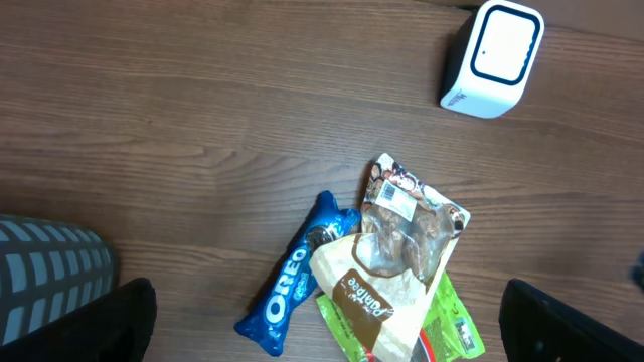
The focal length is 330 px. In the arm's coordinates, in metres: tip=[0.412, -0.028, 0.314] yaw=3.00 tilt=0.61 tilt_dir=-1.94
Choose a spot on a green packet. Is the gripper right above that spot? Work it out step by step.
Green packet: at (448, 341)
Where the gripper would land: (282, 242)
Offset right in the image ~ 0.207 m
Offset up in the image ~ -0.120 m
Image right, in the arm's axes = (cos(yaw), sin(yaw)) = (cos(3.00), sin(3.00)) = (-0.990, 0.141)
Image up, in the arm's axes = (-sin(yaw), cos(yaw)) = (-0.141, -0.990)
Move = offset right * image right + offset up * image up = 0.207 * (-0.990, 0.141) + (-0.120) * (-0.141, -0.990) = (-0.188, 0.148) m
Goal = tip + move = (0.412, -0.028) + (-0.188, 0.148) = (0.224, 0.120) m
Distance to move = sqrt((-0.188)**2 + 0.148**2) = 0.239 m
Lined up (within 0.02 m)? 0.239 >= 0.02, so no
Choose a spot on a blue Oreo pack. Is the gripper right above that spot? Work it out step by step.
Blue Oreo pack: at (332, 221)
Where the gripper would land: (282, 242)
Offset right in the image ~ 0.058 m
Offset up in the image ~ 0.027 m
Image right, in the arm's axes = (cos(yaw), sin(yaw)) = (cos(3.00), sin(3.00)) = (-0.990, 0.141)
Image up, in the arm's axes = (-sin(yaw), cos(yaw)) = (-0.141, -0.990)
Move = offset right * image right + offset up * image up = 0.058 * (-0.990, 0.141) + 0.027 * (-0.141, -0.990) = (-0.061, -0.019) m
Goal = tip + move = (0.412, -0.028) + (-0.061, -0.019) = (0.351, -0.047) m
Distance to move = sqrt((-0.061)**2 + (-0.019)**2) = 0.064 m
Lined up (within 0.02 m)? 0.064 >= 0.02, so no
